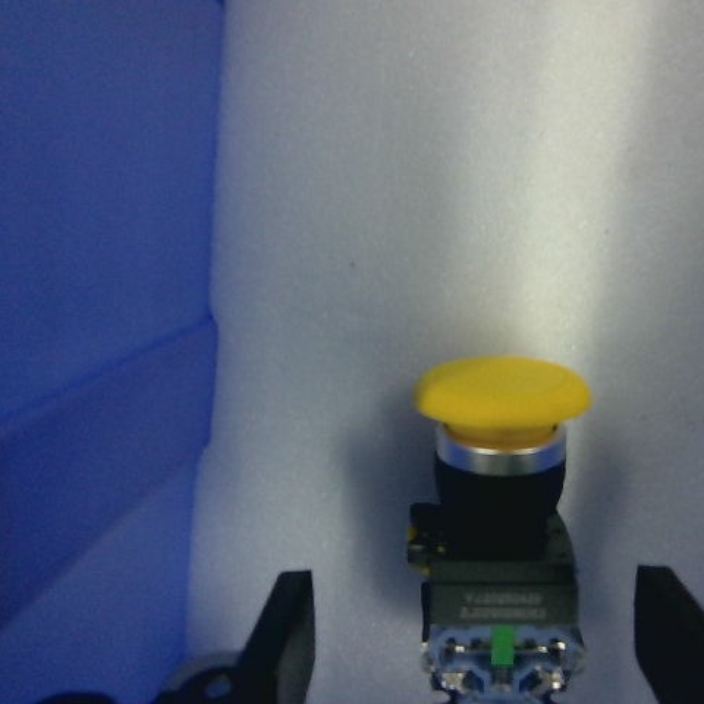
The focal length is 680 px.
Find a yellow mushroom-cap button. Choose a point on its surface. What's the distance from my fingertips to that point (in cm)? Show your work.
Where the fingertips would meet: pixel (472, 597), depth ≈ 16.0 cm
Yellow mushroom-cap button: pixel (496, 402), depth ≈ 14.7 cm
Forward = object depth − fingertip depth = 14.7 − 16.0 = -1.3 cm
Right of the fingertips ≈ 0.4 cm
Down from the fingertips ≈ -4.7 cm
Total distance = √(forward² + right² + down²) = √((-1.3)² + 0.4² + (-4.7)²) = 4.9 cm
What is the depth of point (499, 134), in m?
0.160
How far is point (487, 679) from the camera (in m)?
0.153
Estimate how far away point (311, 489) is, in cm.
17.9
